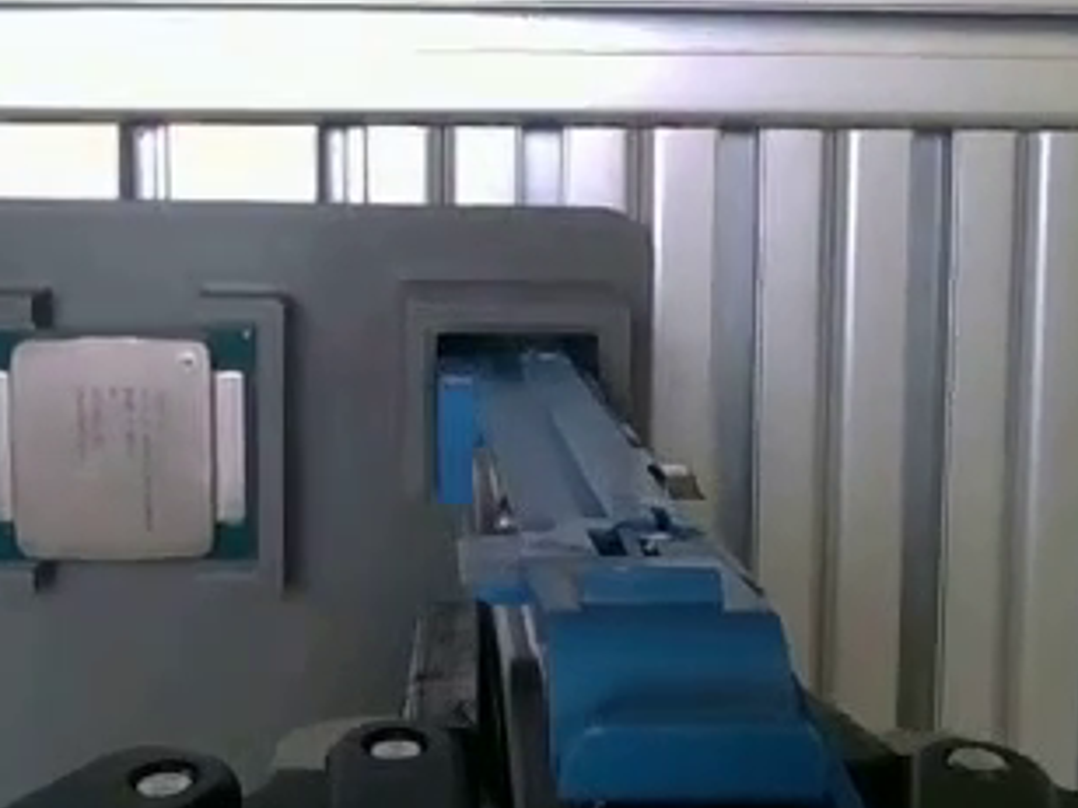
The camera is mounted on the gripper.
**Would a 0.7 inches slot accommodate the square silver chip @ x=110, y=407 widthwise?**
no

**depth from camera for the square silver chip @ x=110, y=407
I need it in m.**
0.263

